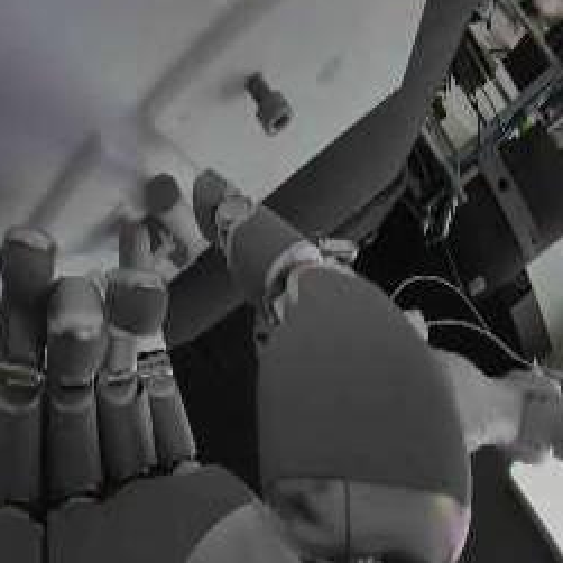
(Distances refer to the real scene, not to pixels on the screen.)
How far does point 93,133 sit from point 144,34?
3.5 cm

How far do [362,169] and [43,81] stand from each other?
1.260ft

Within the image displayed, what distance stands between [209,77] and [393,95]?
8.48 inches

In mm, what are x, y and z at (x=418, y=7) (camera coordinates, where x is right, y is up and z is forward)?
(92, 132, 154)

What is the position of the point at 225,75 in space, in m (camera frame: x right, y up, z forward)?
(-0.018, 0.063, 0.104)

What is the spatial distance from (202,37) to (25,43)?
6.0cm

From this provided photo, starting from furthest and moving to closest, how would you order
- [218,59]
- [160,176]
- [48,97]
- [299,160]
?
[299,160] > [160,176] > [218,59] > [48,97]

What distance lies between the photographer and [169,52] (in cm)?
8.7

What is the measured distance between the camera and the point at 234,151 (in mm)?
155

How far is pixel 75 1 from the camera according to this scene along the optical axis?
5.1cm

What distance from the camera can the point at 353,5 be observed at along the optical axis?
11.7 cm

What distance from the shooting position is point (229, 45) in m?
0.09

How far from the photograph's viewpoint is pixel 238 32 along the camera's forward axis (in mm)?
93

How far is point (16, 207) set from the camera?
0.08 meters

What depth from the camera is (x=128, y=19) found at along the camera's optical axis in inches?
2.65

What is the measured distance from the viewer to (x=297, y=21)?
0.10 metres

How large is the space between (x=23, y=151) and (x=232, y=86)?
8.1cm

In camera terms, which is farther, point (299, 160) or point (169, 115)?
point (299, 160)

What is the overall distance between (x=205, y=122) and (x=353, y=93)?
119 mm

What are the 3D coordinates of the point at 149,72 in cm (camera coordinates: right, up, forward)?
(-4.2, 5.9, 8.7)

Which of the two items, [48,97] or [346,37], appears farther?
[346,37]

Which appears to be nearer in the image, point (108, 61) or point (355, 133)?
point (108, 61)

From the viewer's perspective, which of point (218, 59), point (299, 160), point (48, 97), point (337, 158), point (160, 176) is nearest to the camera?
point (48, 97)
